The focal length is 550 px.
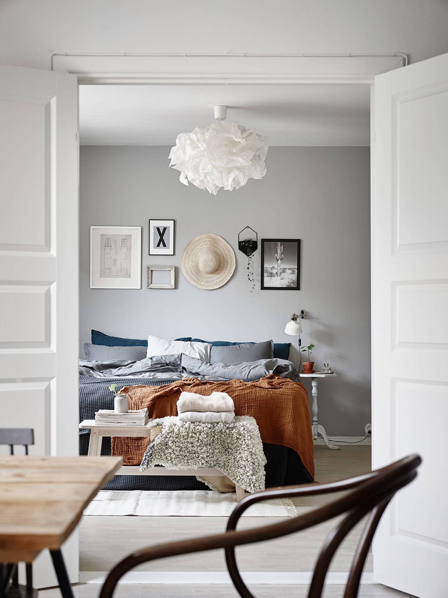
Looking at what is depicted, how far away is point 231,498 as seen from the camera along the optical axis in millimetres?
3631

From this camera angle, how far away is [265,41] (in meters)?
2.52

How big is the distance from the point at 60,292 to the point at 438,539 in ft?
6.17

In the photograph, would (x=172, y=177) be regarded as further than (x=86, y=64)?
Yes

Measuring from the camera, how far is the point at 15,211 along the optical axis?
93.0 inches

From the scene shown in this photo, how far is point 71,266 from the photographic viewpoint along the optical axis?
243 centimetres

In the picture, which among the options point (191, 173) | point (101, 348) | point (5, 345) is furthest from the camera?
point (101, 348)

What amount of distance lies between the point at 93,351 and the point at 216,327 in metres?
1.27

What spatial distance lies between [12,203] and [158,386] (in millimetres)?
2018

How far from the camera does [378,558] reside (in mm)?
2412

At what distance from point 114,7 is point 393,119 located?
1352mm

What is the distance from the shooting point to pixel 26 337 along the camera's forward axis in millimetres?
2361

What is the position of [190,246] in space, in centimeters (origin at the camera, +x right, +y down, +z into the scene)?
(-35, -55, 582)

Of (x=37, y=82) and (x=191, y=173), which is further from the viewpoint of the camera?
(x=191, y=173)

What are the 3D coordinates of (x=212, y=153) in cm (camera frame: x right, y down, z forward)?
(-7, -94, 357)

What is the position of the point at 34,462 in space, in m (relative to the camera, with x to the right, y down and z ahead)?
(-0.48, 0.42, 1.40)

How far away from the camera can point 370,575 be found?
246cm

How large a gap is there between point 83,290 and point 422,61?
428 cm

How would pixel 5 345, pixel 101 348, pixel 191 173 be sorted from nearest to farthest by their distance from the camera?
pixel 5 345 → pixel 191 173 → pixel 101 348

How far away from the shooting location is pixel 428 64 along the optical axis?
2338mm

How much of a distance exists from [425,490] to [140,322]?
3966 millimetres

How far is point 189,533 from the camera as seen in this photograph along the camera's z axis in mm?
3027

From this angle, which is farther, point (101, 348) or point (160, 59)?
point (101, 348)
